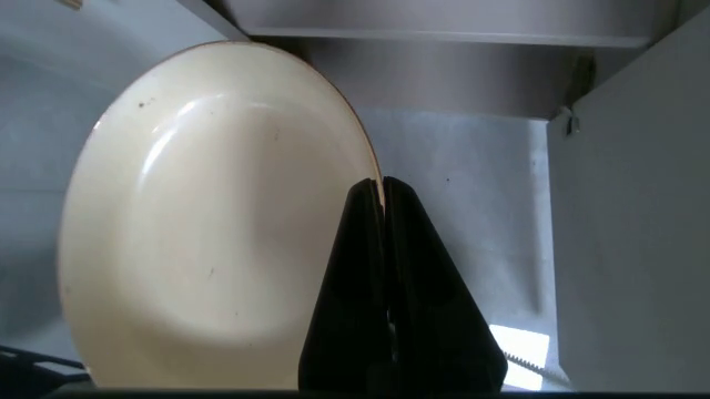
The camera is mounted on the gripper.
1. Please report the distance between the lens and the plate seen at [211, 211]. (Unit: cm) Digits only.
16.4
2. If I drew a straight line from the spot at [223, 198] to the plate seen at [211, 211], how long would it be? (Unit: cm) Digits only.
0.8
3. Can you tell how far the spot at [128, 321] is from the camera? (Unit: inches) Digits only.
6.0
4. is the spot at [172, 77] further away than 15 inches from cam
no
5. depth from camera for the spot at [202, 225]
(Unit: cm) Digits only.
16.4
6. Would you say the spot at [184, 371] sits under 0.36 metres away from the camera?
yes
